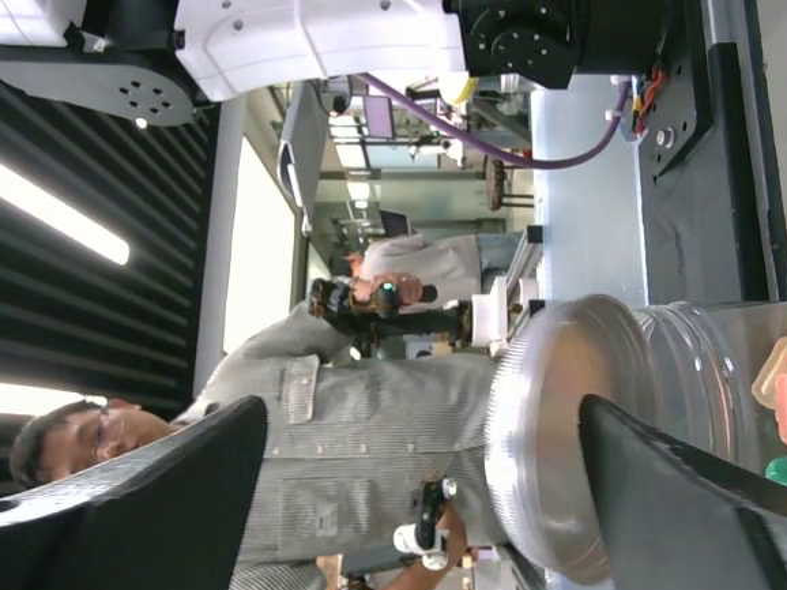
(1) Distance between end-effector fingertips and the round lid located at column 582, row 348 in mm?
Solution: 50mm.
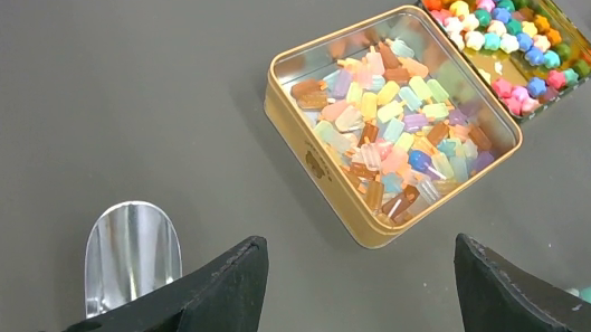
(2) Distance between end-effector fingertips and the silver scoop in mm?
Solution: 204mm.
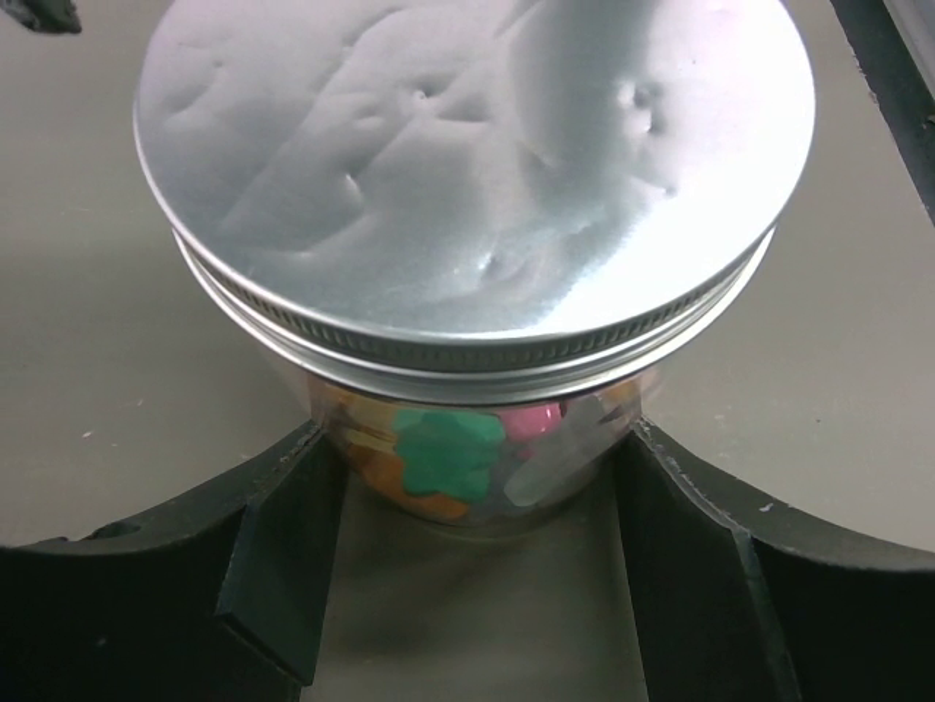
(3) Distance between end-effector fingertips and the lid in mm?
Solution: 95mm.
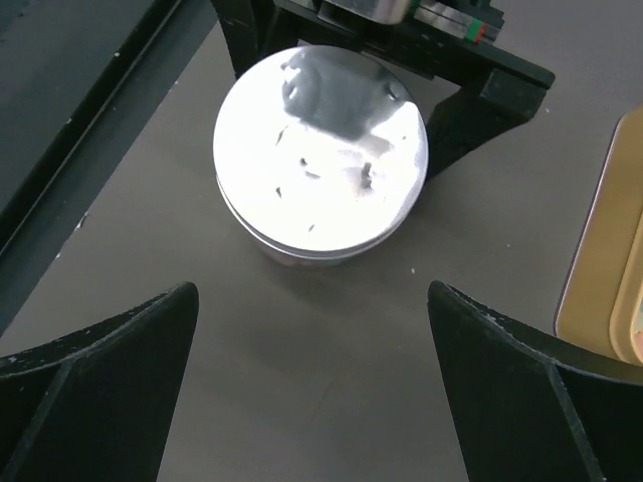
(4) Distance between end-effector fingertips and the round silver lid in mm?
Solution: 59mm.
